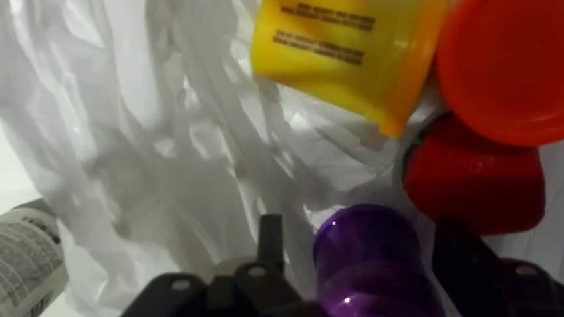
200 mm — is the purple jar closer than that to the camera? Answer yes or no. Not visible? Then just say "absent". yes
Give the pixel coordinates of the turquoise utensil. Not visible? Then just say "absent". absent
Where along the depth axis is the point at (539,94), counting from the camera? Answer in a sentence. The point at (539,94) lies at roughly 138 mm from the camera.
